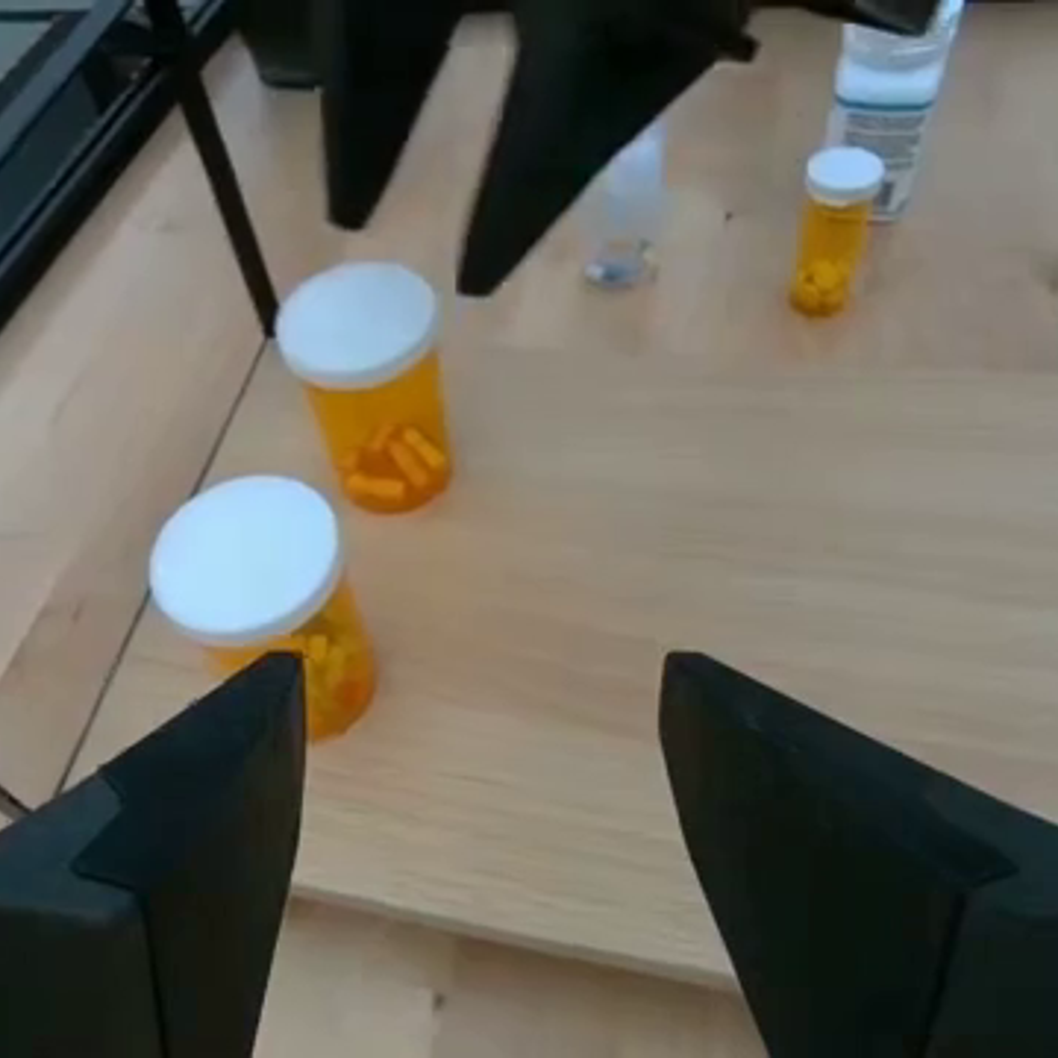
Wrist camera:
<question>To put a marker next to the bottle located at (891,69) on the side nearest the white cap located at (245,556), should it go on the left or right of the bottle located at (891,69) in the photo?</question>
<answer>left</answer>
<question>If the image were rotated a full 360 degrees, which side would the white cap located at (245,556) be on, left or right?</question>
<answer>left</answer>
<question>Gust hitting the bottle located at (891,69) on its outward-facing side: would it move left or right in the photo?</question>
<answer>left</answer>
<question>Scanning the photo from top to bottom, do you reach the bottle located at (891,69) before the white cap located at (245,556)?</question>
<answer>yes</answer>
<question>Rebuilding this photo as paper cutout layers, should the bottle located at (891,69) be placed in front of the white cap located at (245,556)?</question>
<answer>no</answer>
